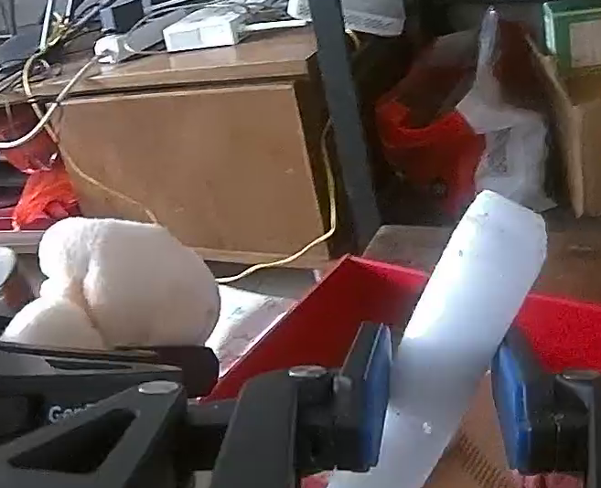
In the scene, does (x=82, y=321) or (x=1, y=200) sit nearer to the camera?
(x=82, y=321)

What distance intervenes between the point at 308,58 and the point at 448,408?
0.64m

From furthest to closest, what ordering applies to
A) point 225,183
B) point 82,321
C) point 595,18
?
1. point 225,183
2. point 595,18
3. point 82,321

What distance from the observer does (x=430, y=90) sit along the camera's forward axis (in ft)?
2.58

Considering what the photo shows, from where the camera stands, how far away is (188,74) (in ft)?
2.64

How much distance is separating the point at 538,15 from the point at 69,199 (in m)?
0.75

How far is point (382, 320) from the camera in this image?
1.665 feet

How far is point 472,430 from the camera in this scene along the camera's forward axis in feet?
1.36

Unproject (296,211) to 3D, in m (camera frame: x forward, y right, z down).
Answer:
(0.829, -0.005, -0.039)

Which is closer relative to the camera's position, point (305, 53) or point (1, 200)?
point (305, 53)

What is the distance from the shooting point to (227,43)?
843 mm

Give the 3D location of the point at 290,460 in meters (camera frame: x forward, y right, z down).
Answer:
(0.075, -0.002, 0.024)

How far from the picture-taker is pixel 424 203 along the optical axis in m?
0.86

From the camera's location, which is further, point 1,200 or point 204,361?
point 1,200

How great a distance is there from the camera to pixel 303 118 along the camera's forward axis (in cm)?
75.9

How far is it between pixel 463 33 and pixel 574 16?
19.5 cm

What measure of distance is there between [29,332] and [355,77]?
553mm

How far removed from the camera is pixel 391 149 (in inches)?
31.05

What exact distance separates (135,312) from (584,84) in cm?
64.6

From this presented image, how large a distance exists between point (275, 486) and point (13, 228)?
44.78 inches

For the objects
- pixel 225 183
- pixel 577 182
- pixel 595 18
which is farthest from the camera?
pixel 225 183

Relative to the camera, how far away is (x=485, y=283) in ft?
0.39

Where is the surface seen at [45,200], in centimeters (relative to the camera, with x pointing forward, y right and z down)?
(103.1, -40.8, -6.1)
